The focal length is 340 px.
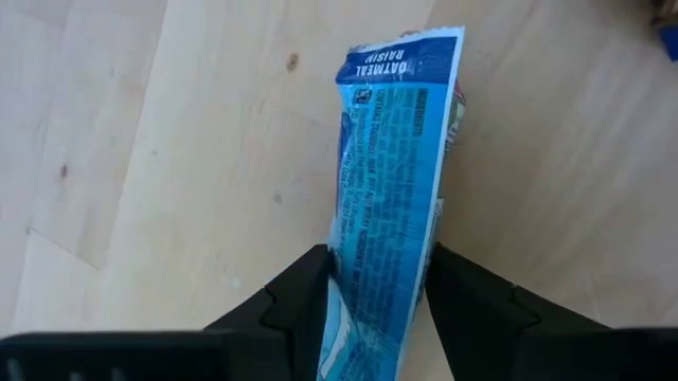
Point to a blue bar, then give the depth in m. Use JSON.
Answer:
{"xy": [387, 191], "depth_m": 0.084}

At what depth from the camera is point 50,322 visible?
17.0cm

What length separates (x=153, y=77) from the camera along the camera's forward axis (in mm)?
132

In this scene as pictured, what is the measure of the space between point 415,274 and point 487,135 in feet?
0.16

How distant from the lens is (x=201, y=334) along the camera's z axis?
0.04 meters

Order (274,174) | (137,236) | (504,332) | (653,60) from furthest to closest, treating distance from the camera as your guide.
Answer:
(137,236) > (274,174) > (653,60) > (504,332)

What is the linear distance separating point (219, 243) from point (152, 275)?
0.04 m

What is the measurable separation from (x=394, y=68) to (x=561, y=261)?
0.07m

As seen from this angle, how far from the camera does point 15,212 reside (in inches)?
6.52

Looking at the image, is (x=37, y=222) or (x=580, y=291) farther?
(x=37, y=222)

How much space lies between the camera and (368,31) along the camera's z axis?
0.11 metres

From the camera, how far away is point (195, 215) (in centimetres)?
13.6

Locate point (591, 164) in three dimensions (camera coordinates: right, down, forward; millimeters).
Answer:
(70, -8, 95)

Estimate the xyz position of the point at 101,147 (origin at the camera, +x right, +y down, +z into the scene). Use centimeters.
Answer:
(-10.3, -2.0, 14.5)

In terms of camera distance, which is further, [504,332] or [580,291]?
[580,291]

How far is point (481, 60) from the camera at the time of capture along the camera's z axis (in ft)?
0.33

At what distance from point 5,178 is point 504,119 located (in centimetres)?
22.0

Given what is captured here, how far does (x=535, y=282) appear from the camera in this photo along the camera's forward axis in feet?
0.34
